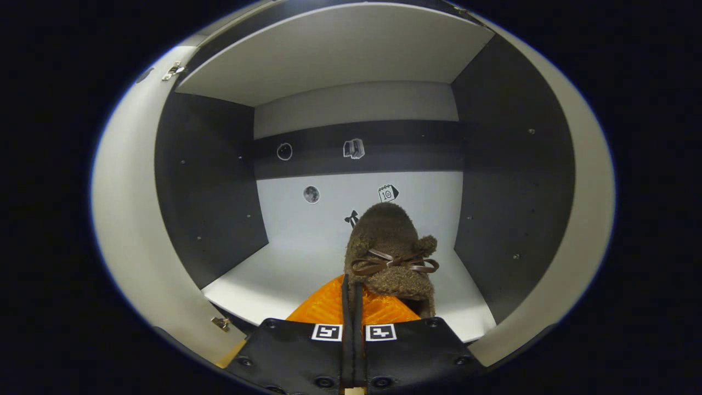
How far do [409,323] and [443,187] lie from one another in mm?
364

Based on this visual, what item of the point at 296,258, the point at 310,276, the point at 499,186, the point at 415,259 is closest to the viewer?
the point at 415,259

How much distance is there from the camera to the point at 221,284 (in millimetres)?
258

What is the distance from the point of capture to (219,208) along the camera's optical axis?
308mm

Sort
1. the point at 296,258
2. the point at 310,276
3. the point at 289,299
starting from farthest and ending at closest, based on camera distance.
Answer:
the point at 296,258 > the point at 310,276 > the point at 289,299

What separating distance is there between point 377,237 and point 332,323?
0.096 metres

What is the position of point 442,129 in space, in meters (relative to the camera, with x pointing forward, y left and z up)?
(0.325, -0.206, 0.185)

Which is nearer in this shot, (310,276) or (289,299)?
(289,299)

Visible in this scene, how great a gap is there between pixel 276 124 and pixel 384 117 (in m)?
0.275

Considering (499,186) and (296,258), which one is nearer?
(499,186)

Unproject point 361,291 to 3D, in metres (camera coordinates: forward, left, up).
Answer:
(0.107, -0.007, -0.070)

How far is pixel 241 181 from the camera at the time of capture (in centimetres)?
38.1

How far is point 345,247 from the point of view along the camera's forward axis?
44.0cm

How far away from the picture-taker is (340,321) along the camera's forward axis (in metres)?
0.075

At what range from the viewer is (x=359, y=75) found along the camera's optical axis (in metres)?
0.293

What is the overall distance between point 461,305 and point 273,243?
0.512 m

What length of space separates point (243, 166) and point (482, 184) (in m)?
0.538

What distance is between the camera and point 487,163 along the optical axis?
220 mm

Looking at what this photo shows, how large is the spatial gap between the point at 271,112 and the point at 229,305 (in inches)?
20.55

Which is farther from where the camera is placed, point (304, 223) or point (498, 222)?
point (304, 223)

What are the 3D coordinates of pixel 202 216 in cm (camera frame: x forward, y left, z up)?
(25.7, 30.1, -3.5)

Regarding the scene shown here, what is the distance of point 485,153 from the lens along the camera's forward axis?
221 mm

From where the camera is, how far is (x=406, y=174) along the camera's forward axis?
1.216 feet
